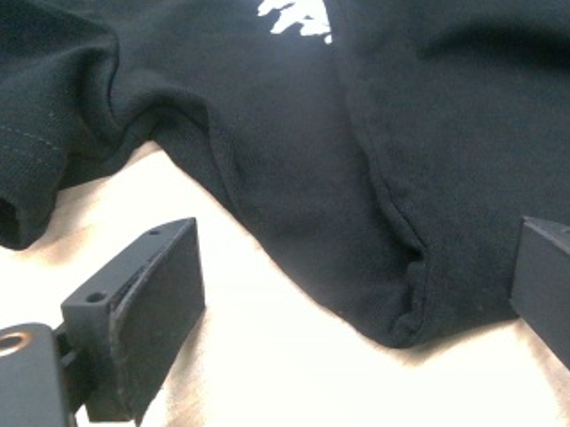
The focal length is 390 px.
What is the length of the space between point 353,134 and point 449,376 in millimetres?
73

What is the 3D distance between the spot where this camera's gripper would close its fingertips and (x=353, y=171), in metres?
0.020

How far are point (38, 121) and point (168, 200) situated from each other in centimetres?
3.9

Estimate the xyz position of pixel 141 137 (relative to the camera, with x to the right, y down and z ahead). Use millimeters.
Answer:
(-47, -25, 132)

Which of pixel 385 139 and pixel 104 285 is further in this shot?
pixel 385 139

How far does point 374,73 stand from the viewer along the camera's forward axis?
142 mm

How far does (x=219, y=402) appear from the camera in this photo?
0.088m

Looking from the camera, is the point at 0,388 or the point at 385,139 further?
the point at 385,139

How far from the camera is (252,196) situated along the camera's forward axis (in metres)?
0.113

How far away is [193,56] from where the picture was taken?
16.4 cm

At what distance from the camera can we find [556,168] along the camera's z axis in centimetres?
10.7

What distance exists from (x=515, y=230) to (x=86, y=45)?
6.08 inches

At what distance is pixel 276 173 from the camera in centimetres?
12.1

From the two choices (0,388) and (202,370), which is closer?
(0,388)

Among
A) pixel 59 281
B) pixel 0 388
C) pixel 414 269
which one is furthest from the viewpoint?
pixel 59 281

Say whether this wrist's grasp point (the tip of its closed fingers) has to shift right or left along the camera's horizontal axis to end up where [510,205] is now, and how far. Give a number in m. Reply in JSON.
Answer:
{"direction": "right", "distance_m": 0.041}

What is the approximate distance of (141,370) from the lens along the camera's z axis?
0.068m

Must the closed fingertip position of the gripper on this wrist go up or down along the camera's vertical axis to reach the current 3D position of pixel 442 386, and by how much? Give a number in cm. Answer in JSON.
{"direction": "down", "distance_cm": 3.3}

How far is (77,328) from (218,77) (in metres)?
0.117

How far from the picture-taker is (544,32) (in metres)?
0.136

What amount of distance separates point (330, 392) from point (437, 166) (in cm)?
6.7

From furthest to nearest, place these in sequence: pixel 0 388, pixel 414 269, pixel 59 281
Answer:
pixel 59 281, pixel 414 269, pixel 0 388

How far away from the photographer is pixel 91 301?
0.064 metres

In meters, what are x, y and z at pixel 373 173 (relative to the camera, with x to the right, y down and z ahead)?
(0.024, -0.011, 0.103)

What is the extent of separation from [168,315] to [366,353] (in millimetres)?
47

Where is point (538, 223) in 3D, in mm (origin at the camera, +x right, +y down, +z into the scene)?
(55, 2, 79)

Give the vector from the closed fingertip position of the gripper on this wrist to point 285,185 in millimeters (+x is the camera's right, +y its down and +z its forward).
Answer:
(-19, -16, 5)
